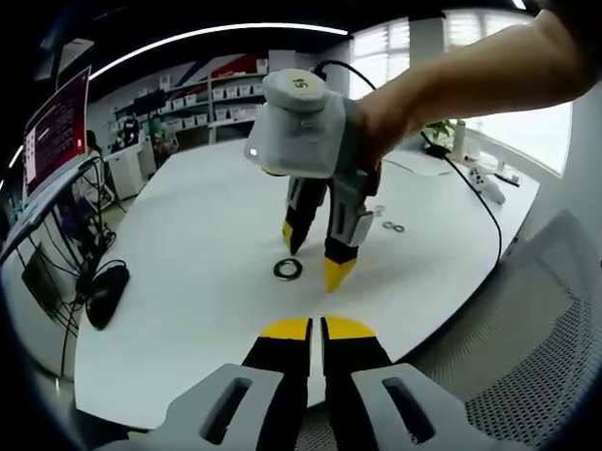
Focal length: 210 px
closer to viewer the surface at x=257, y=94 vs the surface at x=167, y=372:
The surface at x=167, y=372
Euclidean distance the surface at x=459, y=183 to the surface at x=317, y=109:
641 mm
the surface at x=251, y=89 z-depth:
4158 mm
